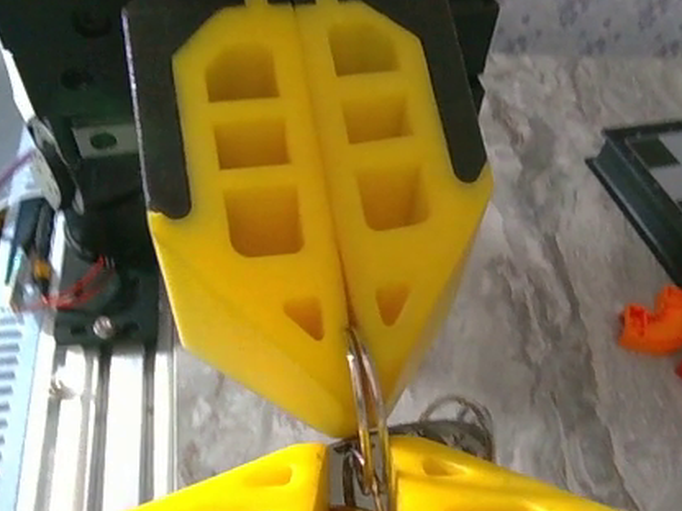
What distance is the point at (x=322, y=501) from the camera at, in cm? The point at (x=322, y=501) has a depth from the camera of 8.2cm.
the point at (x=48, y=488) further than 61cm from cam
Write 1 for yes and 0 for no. 0
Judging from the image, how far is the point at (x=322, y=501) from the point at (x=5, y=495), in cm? The segment joining the point at (x=322, y=501) and the point at (x=5, y=495) has a length of 38.2cm.
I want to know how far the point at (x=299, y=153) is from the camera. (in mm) From the lens, the point at (x=299, y=153) is about 93mm away.
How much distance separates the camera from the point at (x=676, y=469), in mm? The depth of the point at (x=676, y=469) is 456mm.
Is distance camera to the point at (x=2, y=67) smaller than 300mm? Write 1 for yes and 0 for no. 0
